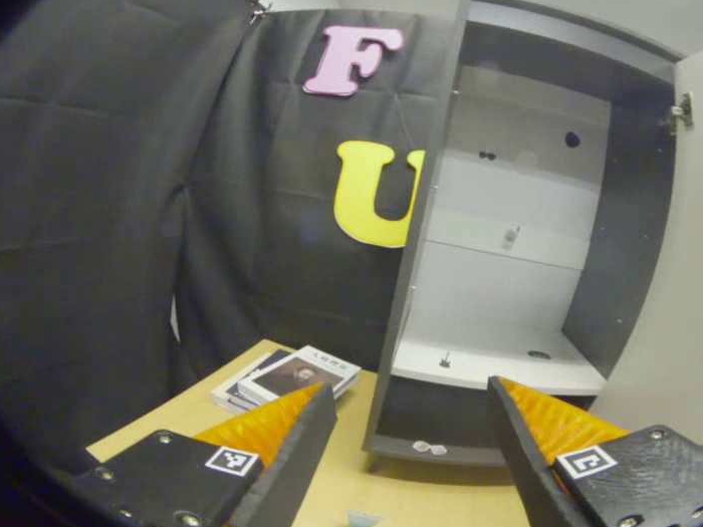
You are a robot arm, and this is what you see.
> The open cabinet at [514, 269] is how far from the camera?
A. 40 inches B. 19 inches C. 28 inches
C.
> Point [425, 14] or point [506, 277], farther from camera?
A. point [425, 14] B. point [506, 277]
A.
> From this vantage point, how far off is point [228, 206]?
A. 44 inches B. 155 inches C. 82 inches
A.
